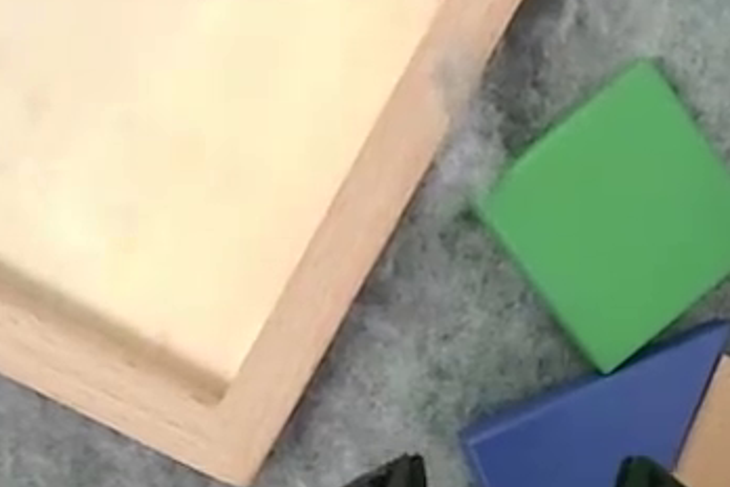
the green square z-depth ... 15 cm
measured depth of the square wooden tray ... 15 cm
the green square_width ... 4 cm
